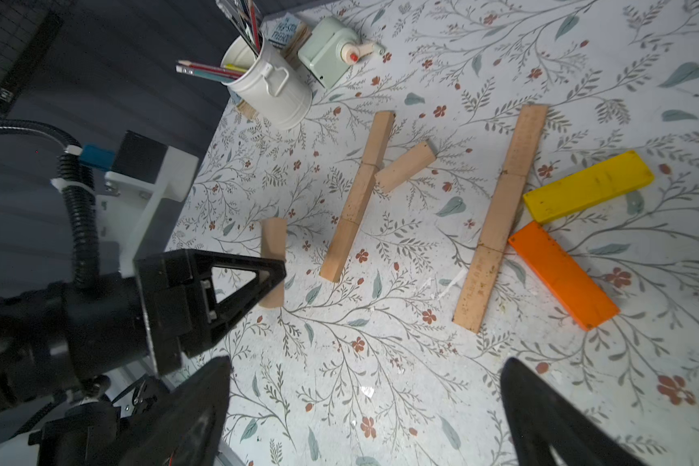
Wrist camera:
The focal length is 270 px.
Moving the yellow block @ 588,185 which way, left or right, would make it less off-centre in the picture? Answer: Left
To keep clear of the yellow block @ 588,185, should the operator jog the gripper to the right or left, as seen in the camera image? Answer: Left
